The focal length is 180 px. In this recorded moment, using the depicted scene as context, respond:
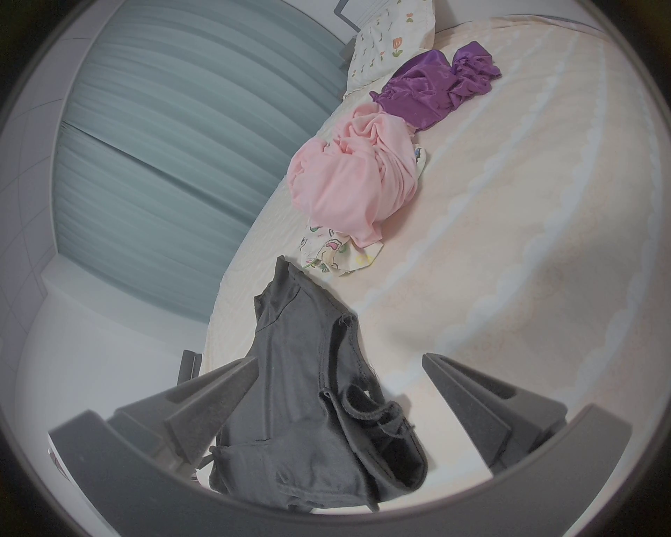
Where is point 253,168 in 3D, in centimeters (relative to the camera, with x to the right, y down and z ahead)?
(-64.4, -79.8, 125.1)

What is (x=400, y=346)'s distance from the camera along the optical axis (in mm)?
136

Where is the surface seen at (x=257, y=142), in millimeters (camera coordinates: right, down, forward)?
(-590, -958, 1132)

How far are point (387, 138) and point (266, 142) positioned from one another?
4.554 feet

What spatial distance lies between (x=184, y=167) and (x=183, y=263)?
1026 millimetres

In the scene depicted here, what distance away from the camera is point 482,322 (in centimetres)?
9.7

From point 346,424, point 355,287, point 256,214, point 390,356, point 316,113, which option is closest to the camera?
point 346,424

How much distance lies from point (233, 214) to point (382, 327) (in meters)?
1.688

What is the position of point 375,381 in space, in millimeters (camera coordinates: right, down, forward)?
(35, 96, 138)

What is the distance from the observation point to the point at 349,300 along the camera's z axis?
200mm

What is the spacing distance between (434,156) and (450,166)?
0.116 ft

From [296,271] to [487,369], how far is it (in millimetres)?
269

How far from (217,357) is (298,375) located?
572mm

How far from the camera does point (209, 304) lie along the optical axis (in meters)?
2.074

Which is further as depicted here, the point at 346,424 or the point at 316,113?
the point at 316,113

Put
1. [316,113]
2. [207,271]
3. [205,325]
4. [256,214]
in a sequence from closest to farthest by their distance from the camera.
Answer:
[316,113] < [256,214] < [207,271] < [205,325]

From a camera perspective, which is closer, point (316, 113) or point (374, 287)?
point (374, 287)

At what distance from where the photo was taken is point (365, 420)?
0.107 meters

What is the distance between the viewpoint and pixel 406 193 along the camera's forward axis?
0.170 metres

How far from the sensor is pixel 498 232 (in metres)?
0.107

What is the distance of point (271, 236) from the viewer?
59.2 centimetres

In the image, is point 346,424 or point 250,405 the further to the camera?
point 250,405

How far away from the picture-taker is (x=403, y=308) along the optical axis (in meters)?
0.148
